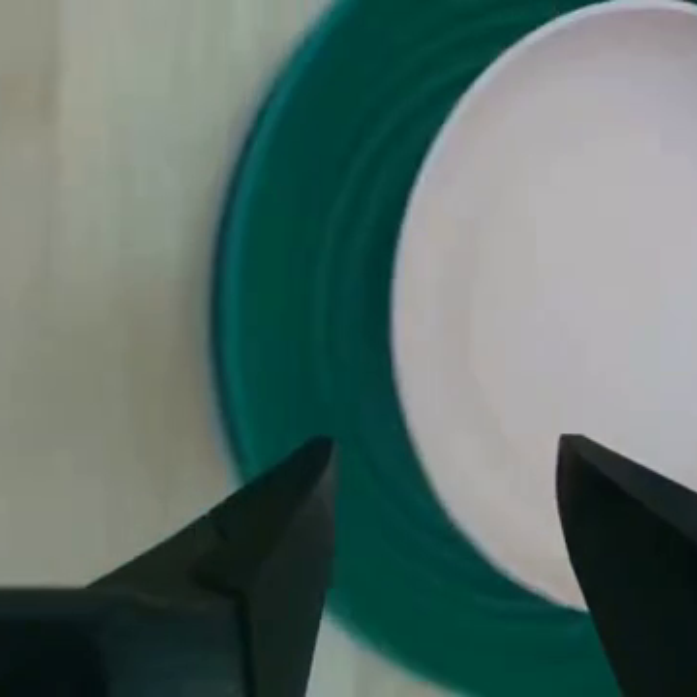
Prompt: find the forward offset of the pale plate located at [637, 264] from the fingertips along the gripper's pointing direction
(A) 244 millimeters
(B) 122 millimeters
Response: (B) 122 millimeters

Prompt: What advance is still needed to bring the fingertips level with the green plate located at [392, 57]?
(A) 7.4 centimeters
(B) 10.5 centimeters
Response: (B) 10.5 centimeters

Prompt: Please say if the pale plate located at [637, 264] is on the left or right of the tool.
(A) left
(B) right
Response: (B) right

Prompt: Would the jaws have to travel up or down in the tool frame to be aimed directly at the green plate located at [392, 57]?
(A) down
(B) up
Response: (B) up

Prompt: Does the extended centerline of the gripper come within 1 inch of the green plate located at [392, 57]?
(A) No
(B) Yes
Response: (A) No

